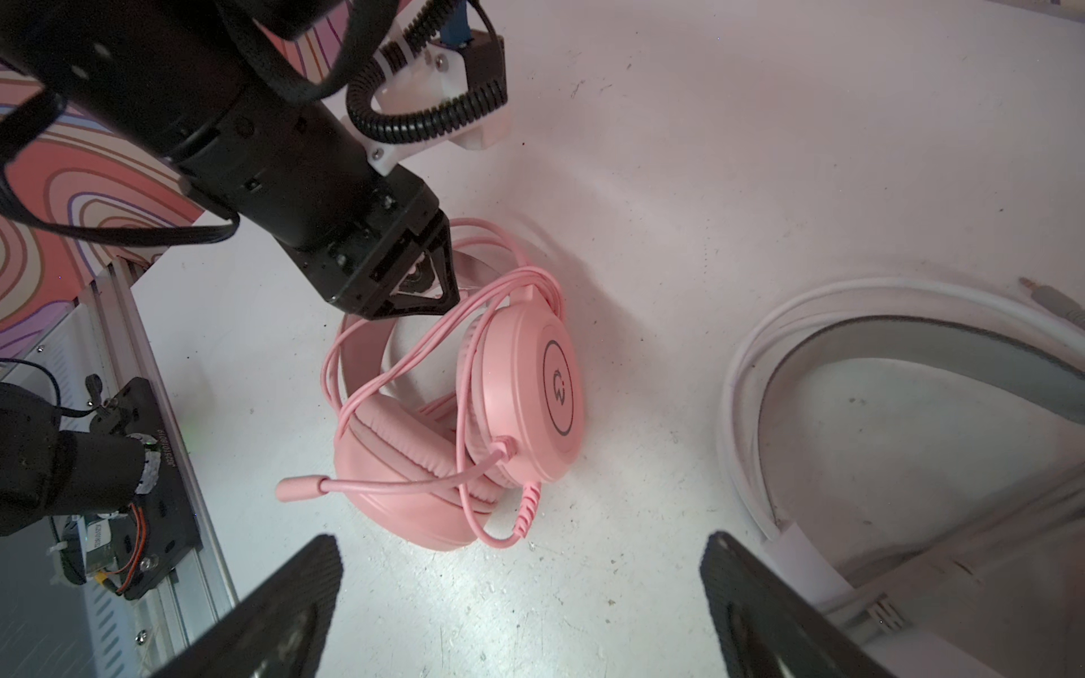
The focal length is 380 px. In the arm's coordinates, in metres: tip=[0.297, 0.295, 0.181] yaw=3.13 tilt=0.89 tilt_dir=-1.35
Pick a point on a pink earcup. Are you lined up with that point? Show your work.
Pink earcup: at (529, 382)
Where the gripper would land if lowered straight down: (589, 524)
Offset right in the picture ≈ -0.014 m
Offset up in the picture ≈ 0.062 m
Picture right, in the arm's axes = (cos(yaw), sin(yaw)) = (cos(3.13), sin(3.13)) = (-1.000, 0.012)
Picture up, in the arm's axes = (-sin(yaw), cos(yaw)) = (-0.012, -1.000)
Move = offset right × picture right + offset up × picture up = -0.014 × (-1.000, 0.012) + 0.062 × (-0.012, -1.000) = (0.013, -0.062) m
Target = tip + move = (0.297, 0.295) + (0.013, -0.062) = (0.310, 0.233) m
Length of the move = √(0.013² + (-0.062)²) = 0.063 m
Lined up (within 0.02 m)? 0.063 ≥ 0.02, so no
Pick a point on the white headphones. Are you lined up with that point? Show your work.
White headphones: at (880, 352)
Where the gripper would land if lowered straight down: (589, 524)
Offset right in the picture ≈ 0.178 m
Offset up in the picture ≈ 0.086 m
Picture right, in the arm's axes = (cos(yaw), sin(yaw)) = (cos(3.13), sin(3.13)) = (-1.000, 0.012)
Picture up, in the arm's axes = (-sin(yaw), cos(yaw)) = (-0.012, -1.000)
Move = offset right × picture right + offset up × picture up = 0.178 × (-1.000, 0.012) + 0.086 × (-0.012, -1.000) = (-0.179, -0.084) m
Target = tip + move = (0.297, 0.295) + (-0.179, -0.084) = (0.118, 0.211) m
Length of the move = √((-0.179)² + (-0.084)²) = 0.198 m
Lined up (within 0.02 m)? 0.198 ≥ 0.02, so no
